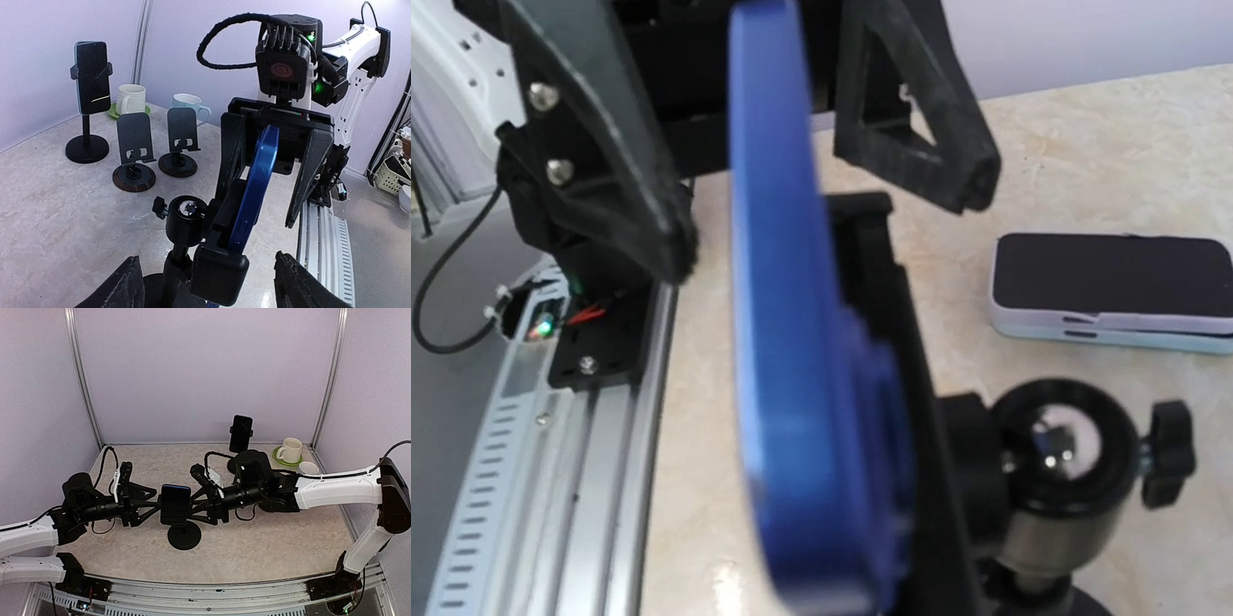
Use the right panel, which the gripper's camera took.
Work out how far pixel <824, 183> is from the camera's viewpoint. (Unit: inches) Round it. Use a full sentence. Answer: In camera coordinates, pixel <824, 183> has a depth of 21 in.
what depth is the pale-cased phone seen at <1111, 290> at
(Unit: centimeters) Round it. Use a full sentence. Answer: The z-distance from the camera to the pale-cased phone seen at <1111, 290> is 36 cm.
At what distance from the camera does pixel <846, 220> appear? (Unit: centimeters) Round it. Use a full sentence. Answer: Pixel <846, 220> sits 11 cm from the camera.
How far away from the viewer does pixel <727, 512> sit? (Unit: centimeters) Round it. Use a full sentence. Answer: The depth of pixel <727, 512> is 34 cm.
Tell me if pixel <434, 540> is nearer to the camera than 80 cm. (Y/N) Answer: Y
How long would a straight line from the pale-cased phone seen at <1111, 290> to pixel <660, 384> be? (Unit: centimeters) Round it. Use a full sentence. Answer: distance from the pale-cased phone seen at <1111, 290> to pixel <660, 384> is roughly 28 cm
